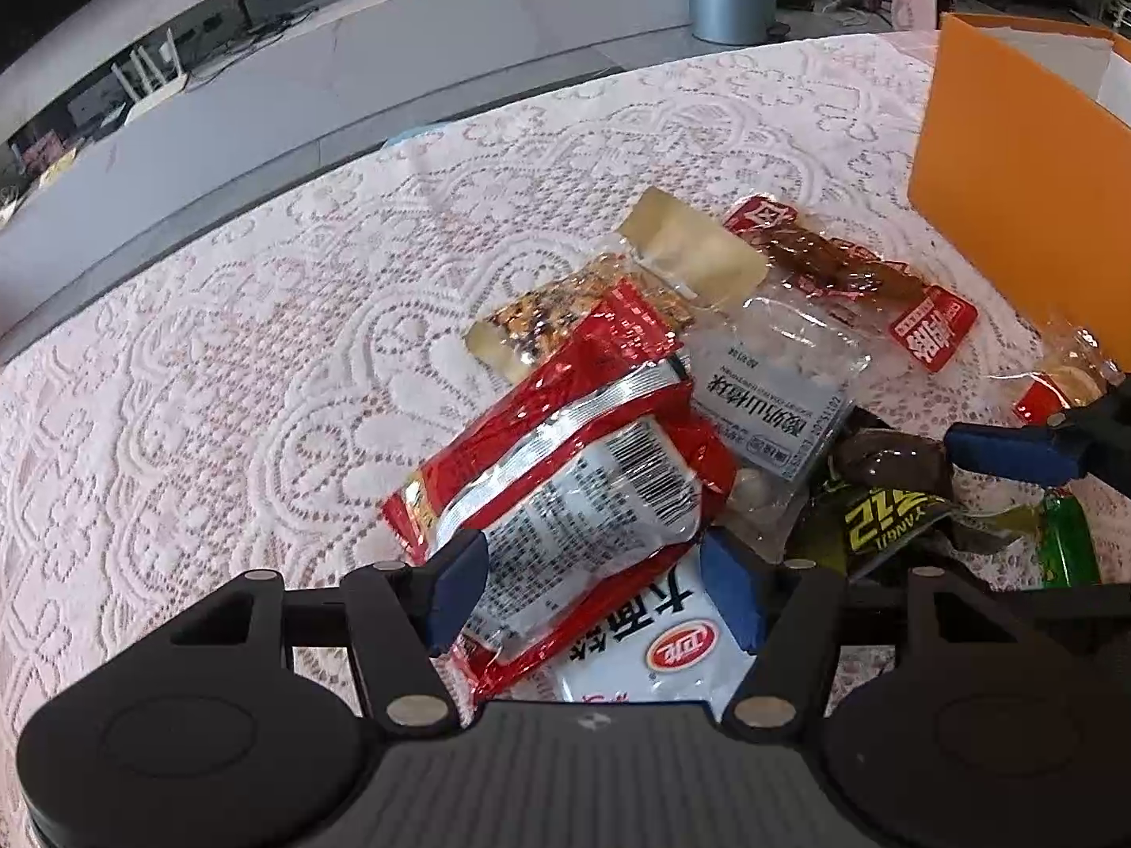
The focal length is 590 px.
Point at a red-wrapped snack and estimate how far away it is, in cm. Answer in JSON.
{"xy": [592, 469], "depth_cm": 16.0}
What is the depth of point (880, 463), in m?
0.175
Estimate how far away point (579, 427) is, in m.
0.167
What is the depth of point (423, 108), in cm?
134.5
